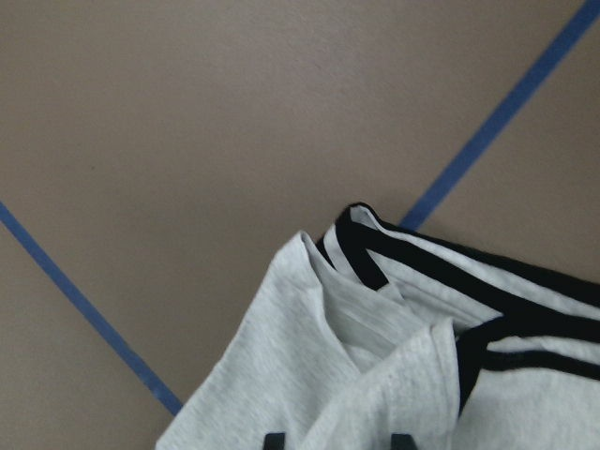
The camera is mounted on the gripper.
Question: Identify whichever of pixel 270,344 and pixel 137,35 lies farther from the camera.
A) pixel 270,344
B) pixel 137,35
Answer: B

Question: Along the viewing direction, how far away is pixel 217,118?
A) 274 mm
B) 191 mm
C) 133 mm
Answer: A

Question: Between pixel 318,134 and pixel 563,145, what's closest to the camera?
A) pixel 318,134
B) pixel 563,145
Answer: B

Question: what depth is pixel 379,26 at
A) 249 mm
B) 167 mm
Answer: A

